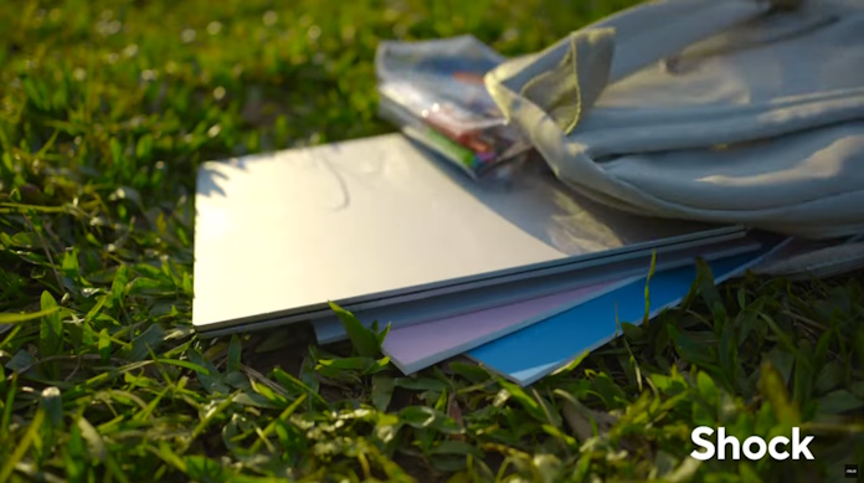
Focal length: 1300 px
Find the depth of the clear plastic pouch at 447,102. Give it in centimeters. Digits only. 74.5
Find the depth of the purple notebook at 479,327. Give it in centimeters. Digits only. 61.8
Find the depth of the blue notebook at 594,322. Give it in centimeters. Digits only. 62.2
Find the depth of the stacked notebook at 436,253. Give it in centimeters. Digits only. 64.6
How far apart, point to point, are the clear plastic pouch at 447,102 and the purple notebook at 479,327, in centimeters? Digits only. 17.6
